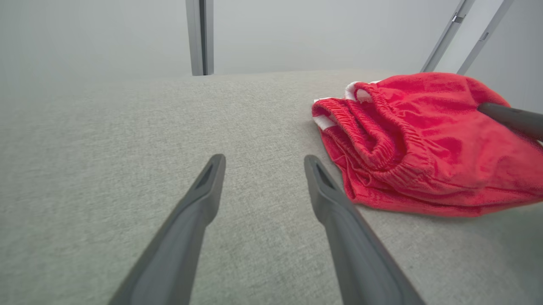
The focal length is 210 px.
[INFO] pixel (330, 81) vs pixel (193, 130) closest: pixel (193, 130)
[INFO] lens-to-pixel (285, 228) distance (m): 0.132
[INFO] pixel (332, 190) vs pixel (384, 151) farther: pixel (384, 151)
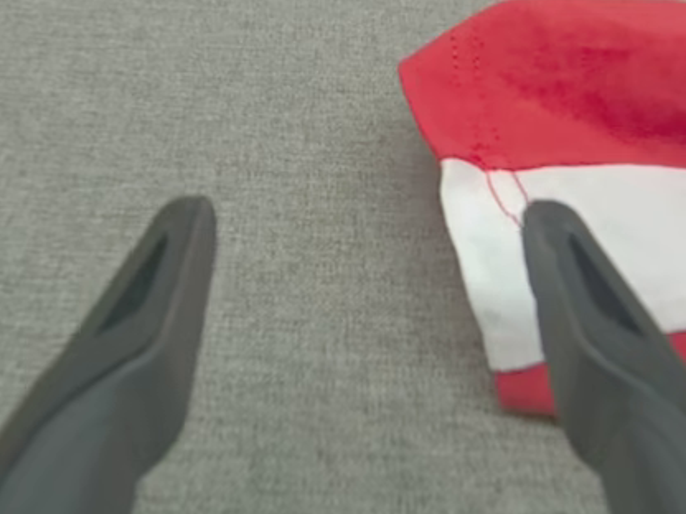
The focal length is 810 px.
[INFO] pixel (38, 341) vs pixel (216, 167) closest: pixel (38, 341)
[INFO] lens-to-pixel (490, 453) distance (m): 0.140
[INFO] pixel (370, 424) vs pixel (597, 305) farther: pixel (370, 424)
